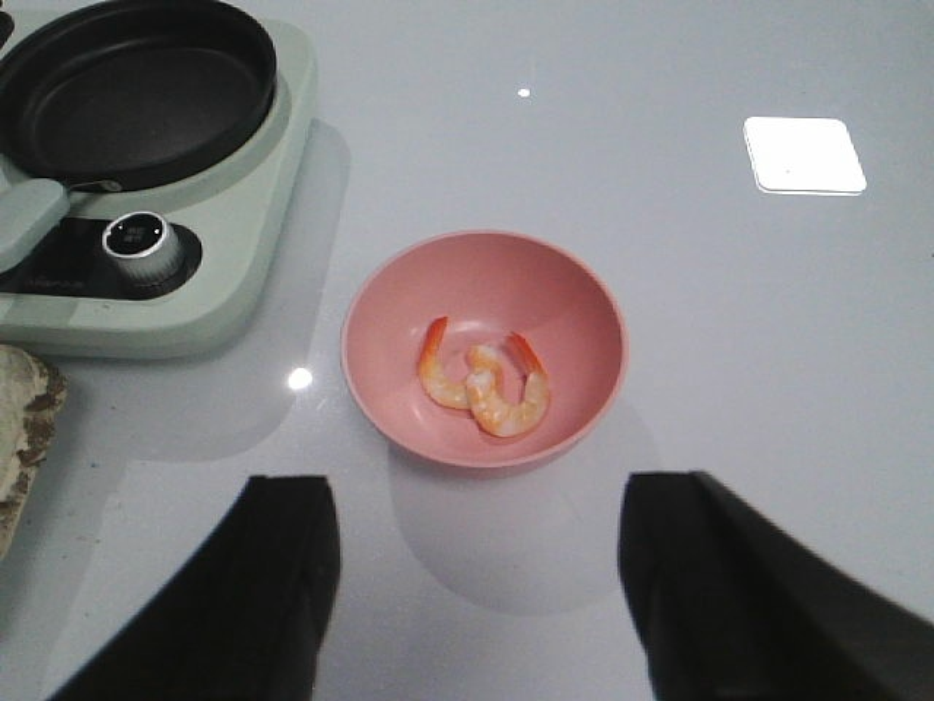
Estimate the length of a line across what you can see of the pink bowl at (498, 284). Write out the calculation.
Physical span ≈ 13.2 cm
Edge pixels: (342, 349), (626, 349)
Span in pixels = 626 − 342 = 284 px
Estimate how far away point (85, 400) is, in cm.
38.9
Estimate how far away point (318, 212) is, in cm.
46.8
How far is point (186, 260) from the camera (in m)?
0.363
